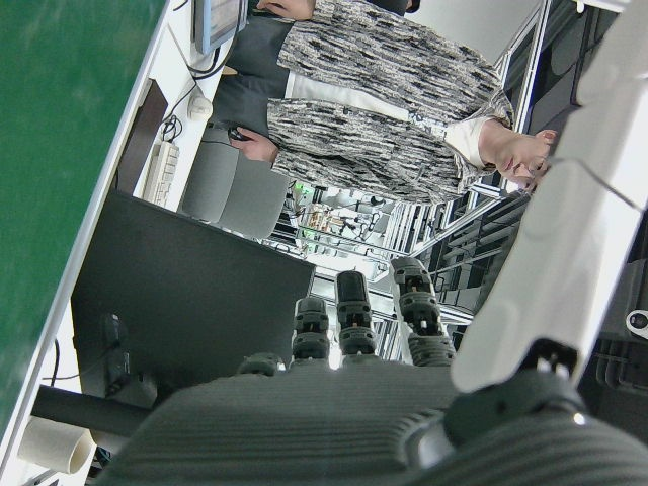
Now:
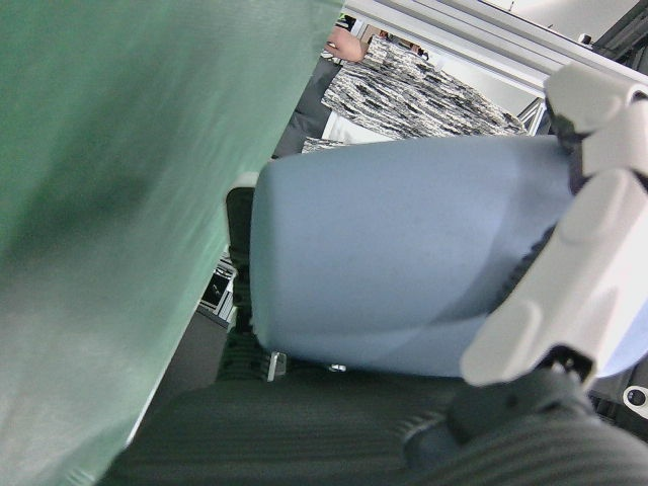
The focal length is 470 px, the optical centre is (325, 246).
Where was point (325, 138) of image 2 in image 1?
[288, 97]
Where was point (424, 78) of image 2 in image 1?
[376, 25]
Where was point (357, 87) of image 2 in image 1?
[310, 43]
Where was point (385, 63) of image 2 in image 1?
[335, 16]
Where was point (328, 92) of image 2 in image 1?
[282, 53]
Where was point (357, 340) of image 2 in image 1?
out of view
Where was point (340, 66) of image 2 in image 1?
[290, 25]
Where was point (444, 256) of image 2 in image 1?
out of view
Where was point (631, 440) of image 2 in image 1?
on the gripper
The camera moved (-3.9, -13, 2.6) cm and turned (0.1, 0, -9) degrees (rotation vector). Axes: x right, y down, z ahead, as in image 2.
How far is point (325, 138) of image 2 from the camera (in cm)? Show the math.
Same point in image 1: (288, 97)
Lens distortion: small
Without the rotation = (288, 97) rotated by (-0.1, 0, 9) degrees = (312, 94)
Disparity in y = 94 - 138 = -44 px
Pixels from centre = 94 - 246 = -152 px
Depth = (focal length · move down - pixels from centre · move ahead) / disparity = (470 · (-13) - (-152) · 2.6) / (-44) = (-6110 - (-395.2)) / (-44) = -5714.8 / (-44) = 129.9 cm
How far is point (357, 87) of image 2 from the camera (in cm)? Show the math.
Same point in image 1: (310, 43)
Lens distortion: small
Without the rotation = (310, 43) rotated by (-0.1, 0, 9) degrees = (342, 44)
Disparity in y = 44 - 87 = -43 px
Pixels from centre = 44 - 246 = -202 px
Depth = (focal length · move down - pixels from centre · move ahead) / disparity = (470 · (-13) - (-202) · 2.6) / (-43) = (-6110 - (-525.2)) / (-43) = -5584.8 / (-43) = 129.9 cm
